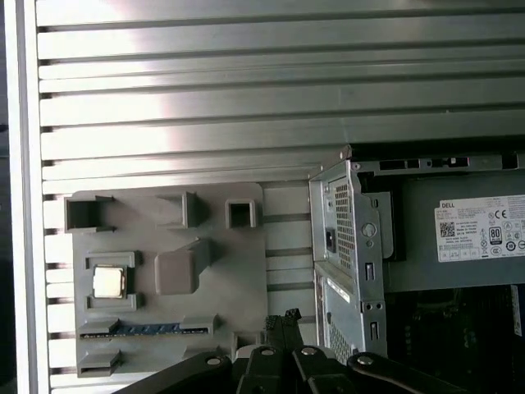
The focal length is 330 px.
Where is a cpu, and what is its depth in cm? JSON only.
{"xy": [109, 282], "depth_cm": 35.4}
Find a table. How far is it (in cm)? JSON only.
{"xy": [245, 83], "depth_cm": 38.5}
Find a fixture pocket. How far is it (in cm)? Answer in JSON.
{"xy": [109, 256], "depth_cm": 35.8}
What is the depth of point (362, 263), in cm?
20.9
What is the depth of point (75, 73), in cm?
38.2
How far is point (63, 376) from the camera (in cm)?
36.9
